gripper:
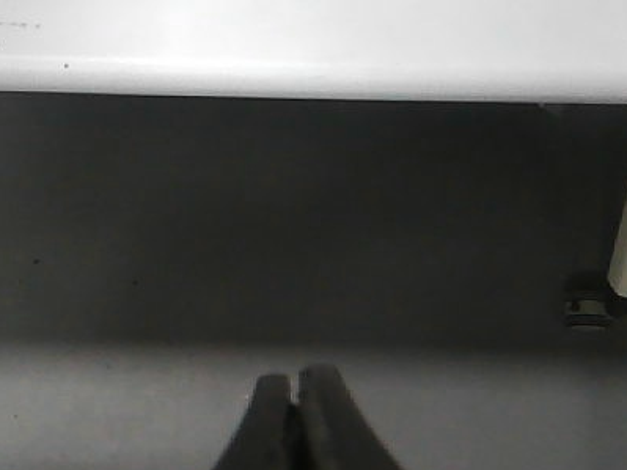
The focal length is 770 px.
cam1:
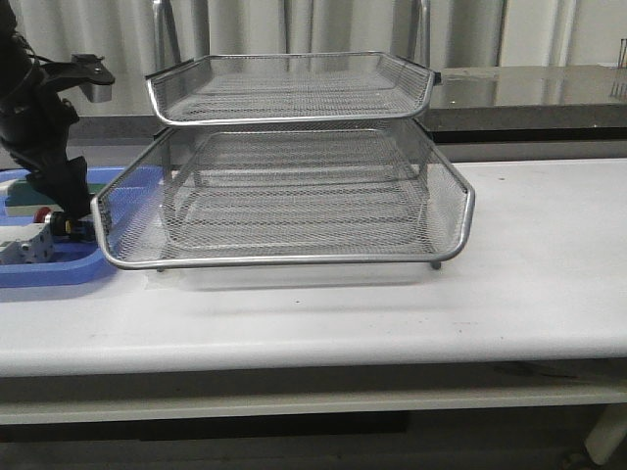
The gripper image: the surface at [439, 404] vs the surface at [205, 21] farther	the surface at [439, 404]
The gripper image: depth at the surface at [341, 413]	9.8 centimetres
